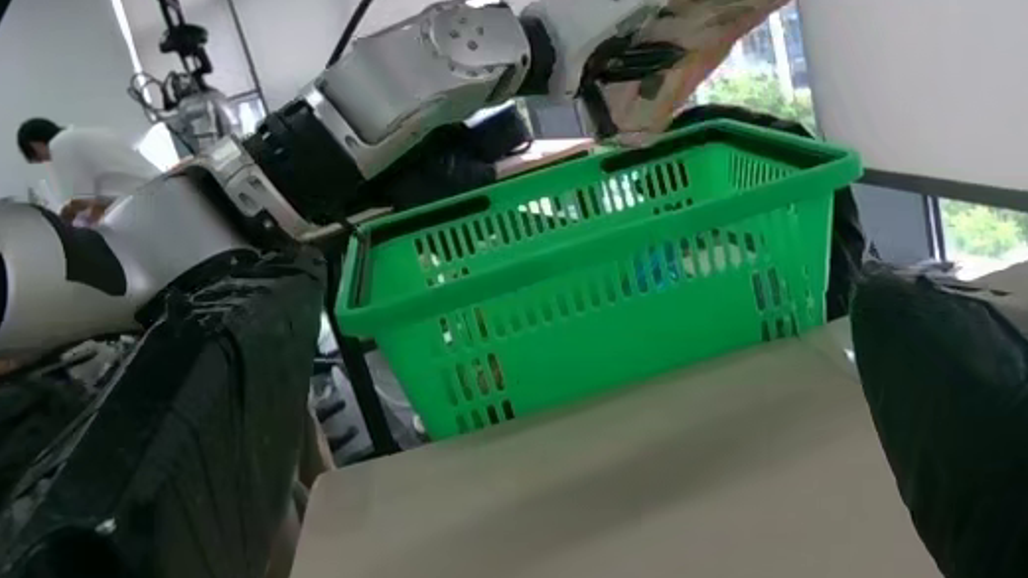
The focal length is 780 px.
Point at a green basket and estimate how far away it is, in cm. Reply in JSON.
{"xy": [561, 285], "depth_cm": 57.3}
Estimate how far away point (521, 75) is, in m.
0.405
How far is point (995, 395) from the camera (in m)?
0.070
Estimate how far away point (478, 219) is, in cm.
81.3
